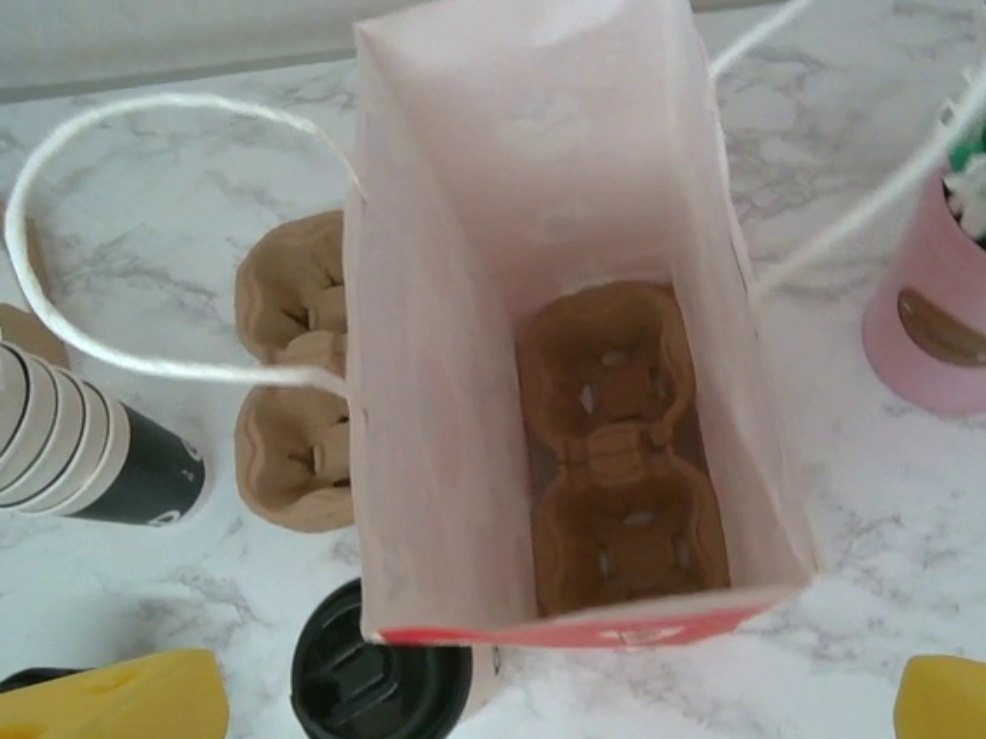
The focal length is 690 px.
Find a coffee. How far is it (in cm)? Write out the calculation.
Location: (374, 679)
Edge pixels: (298, 641), (449, 733)
Size in pixels = √((449 − 298)² + (733 − 641)²) = 177 px
True size ≈ 8.4 cm
Depth = focal length × true size / size in pixels = 690 × 8.4 / 177 = 32.7 cm
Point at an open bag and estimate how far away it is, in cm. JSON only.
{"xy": [566, 226], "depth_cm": 36.6}
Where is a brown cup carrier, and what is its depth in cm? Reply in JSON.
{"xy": [618, 461], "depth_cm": 39.6}
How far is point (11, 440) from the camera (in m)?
0.346
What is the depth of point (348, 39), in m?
0.625
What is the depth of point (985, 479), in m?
0.395
